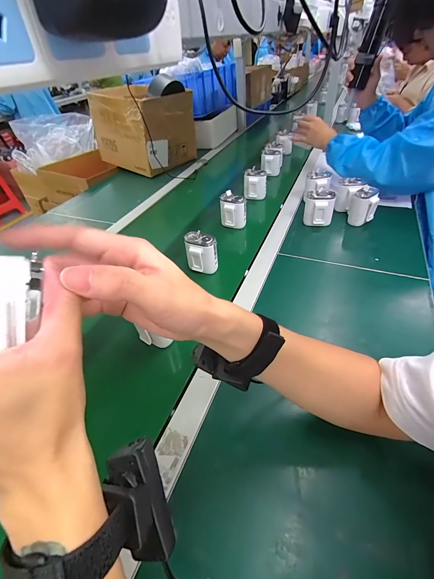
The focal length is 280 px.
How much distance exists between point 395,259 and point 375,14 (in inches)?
29.02

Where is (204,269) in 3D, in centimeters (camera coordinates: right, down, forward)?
(-2.8, -4.5, 60.4)

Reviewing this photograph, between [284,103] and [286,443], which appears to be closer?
[286,443]

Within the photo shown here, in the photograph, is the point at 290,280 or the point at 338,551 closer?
the point at 338,551

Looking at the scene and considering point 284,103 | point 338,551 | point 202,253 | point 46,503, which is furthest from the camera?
point 284,103

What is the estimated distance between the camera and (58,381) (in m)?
0.153

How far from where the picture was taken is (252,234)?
914 mm

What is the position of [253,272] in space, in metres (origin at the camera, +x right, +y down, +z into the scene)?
(0.078, -0.040, 0.604)

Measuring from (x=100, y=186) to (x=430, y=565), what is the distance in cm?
123.7

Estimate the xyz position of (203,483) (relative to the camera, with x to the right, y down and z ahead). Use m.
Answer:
(-0.016, 0.222, 0.335)

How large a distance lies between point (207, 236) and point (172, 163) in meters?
0.681

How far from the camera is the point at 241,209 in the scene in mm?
715

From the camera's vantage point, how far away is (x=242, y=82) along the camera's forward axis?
1452mm

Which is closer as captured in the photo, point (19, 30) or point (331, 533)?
point (19, 30)

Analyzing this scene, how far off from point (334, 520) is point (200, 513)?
14.1 centimetres

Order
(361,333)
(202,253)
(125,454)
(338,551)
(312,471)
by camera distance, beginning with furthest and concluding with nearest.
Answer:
(202,253) → (361,333) → (312,471) → (338,551) → (125,454)

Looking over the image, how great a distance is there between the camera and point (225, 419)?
0.389 meters

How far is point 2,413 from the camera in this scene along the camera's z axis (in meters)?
0.134

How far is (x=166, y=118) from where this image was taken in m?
1.008

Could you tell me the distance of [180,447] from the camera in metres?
0.364

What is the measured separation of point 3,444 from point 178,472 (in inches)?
10.02

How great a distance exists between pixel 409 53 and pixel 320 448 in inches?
62.63

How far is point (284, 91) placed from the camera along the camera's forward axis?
2.054 metres
